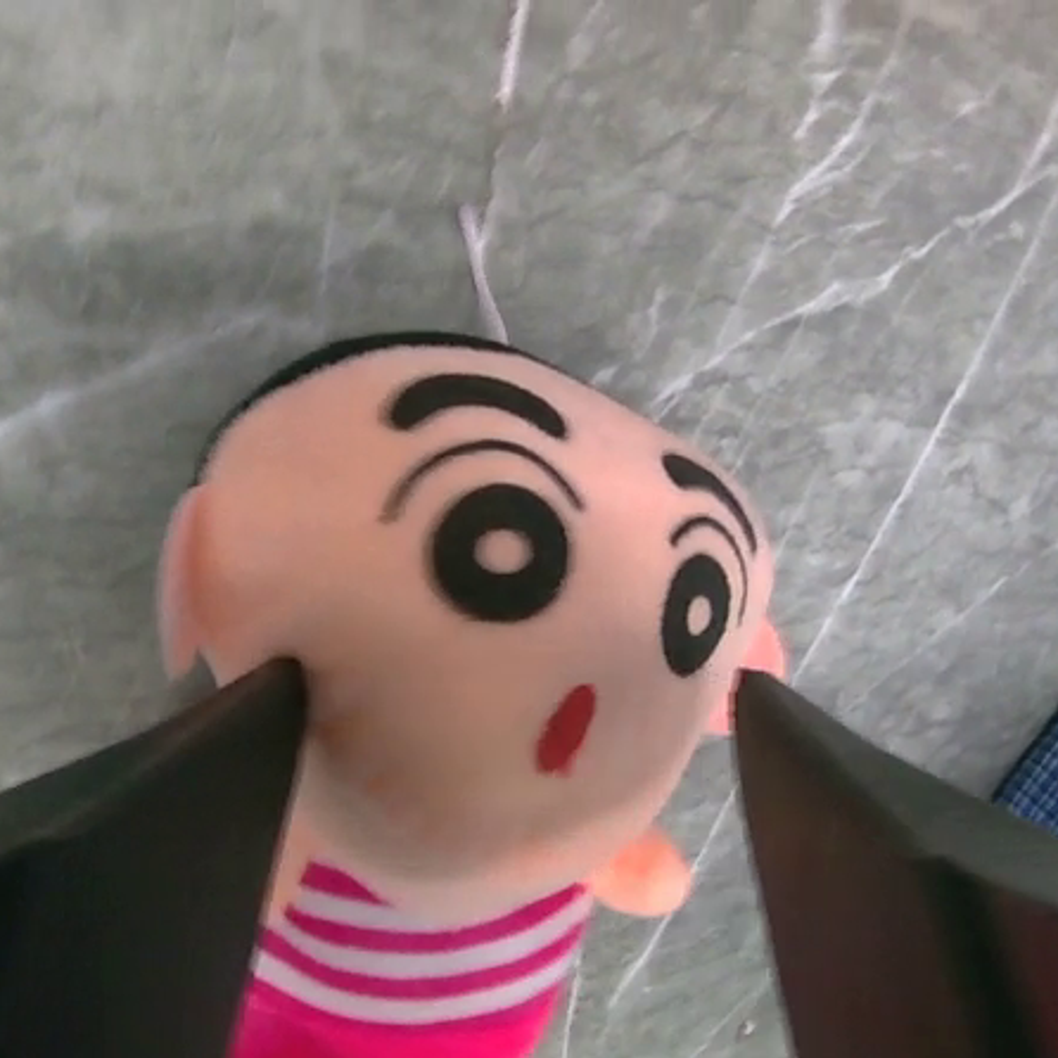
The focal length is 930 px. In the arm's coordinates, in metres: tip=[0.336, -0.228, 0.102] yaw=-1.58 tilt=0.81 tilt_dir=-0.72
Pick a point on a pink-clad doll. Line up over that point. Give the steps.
Pink-clad doll: at (513, 580)
Going straight down, the gripper lands at: (517, 685)
Error right in the picture ≈ -0.002 m
Error up in the picture ≈ 0.018 m
Picture right, in the arm's axes = (cos(yaw), sin(yaw)) = (cos(-1.58), sin(-1.58)) = (-0.009, -1.000)
Picture up, in the arm's axes = (-sin(yaw), cos(yaw)) = (1.000, -0.009)
Move = error right × picture right + error up × picture up = -0.002 × (-0.009, -1.000) + 0.018 × (1.000, -0.009) = (0.018, 0.002) m
Goal = tip + move = (0.336, -0.228) + (0.018, 0.002) = (0.354, -0.226) m
Distance to move = √(0.018² + 0.002²) = 0.018 m
Lined up already (within 0.02 m)? 0.018 < 0.02, so yes
